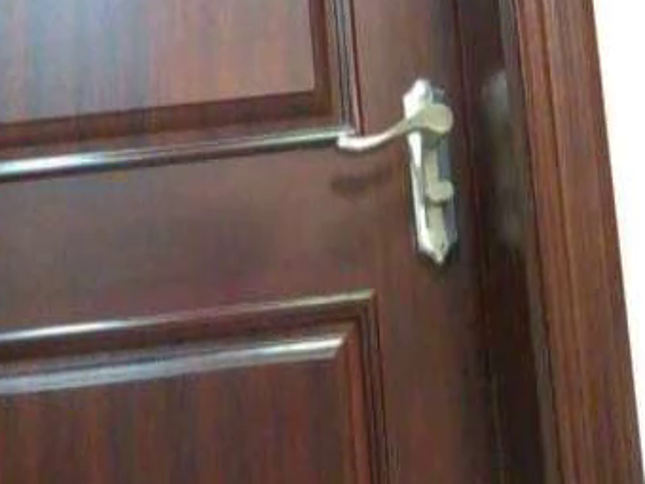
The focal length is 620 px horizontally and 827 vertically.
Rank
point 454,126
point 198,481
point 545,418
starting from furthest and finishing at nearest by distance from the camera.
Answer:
point 454,126 > point 198,481 > point 545,418

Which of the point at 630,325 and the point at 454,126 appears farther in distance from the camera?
the point at 454,126

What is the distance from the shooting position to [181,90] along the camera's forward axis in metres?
0.661

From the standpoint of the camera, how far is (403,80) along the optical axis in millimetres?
688

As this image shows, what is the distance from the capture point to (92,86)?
65.1 cm

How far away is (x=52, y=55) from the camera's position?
25.61 inches

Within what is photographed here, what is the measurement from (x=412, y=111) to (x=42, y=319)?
42.0cm

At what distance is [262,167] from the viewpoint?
25.89 inches

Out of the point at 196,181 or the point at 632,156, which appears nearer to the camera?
the point at 632,156

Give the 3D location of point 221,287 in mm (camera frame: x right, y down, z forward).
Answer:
(-106, 35, 633)

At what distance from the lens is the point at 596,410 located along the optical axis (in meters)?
0.541

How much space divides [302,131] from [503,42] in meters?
0.204

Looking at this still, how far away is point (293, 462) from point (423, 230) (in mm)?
224

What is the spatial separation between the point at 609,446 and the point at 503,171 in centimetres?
20.8

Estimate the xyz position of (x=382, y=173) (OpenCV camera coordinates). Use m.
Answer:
(0.061, -0.053, 0.671)

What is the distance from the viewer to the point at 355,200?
663mm

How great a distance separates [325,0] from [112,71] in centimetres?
23.5

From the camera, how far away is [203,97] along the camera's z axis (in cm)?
66.3

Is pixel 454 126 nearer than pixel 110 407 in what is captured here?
No

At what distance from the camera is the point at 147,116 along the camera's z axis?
0.653 m

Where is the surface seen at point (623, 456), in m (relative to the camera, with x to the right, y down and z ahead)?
(0.251, 0.136, 0.535)

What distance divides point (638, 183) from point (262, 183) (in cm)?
35.1

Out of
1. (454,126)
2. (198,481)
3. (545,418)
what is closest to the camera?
(545,418)
